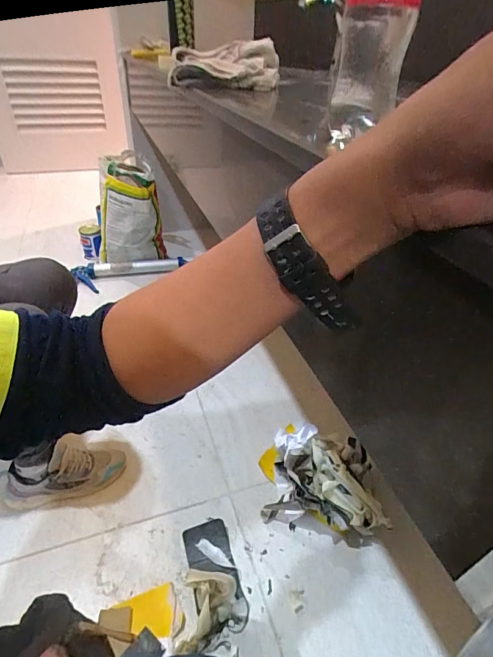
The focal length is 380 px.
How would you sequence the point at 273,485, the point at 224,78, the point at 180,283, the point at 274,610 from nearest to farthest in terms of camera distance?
the point at 180,283, the point at 224,78, the point at 274,610, the point at 273,485

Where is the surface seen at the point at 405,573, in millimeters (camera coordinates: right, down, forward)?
(349, 539, 839)

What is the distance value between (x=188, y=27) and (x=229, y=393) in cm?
105.1

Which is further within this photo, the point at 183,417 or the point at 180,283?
the point at 183,417

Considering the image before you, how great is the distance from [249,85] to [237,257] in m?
0.506

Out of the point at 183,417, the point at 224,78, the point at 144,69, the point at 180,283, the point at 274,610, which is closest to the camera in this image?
the point at 180,283

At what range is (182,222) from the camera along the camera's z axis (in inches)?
78.25

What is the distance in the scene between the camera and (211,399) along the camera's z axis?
1.132 meters

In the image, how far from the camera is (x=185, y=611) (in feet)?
2.397

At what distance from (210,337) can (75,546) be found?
2.676ft

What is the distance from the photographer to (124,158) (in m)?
1.617

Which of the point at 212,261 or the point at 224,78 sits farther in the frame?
the point at 224,78

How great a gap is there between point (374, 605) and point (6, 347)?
84.1 cm

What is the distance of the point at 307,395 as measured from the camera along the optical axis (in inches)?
48.07

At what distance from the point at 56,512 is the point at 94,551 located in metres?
0.133

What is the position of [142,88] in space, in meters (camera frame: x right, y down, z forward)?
(-0.561, -1.297, 2.060)

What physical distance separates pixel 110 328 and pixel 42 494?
808mm

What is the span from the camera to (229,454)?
39.69 inches

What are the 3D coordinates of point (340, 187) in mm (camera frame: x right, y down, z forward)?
(47, -70, 190)

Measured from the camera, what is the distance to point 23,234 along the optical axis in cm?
188.0

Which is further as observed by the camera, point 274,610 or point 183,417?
point 183,417

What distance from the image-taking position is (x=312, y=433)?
0.928 m

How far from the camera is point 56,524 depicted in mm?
852
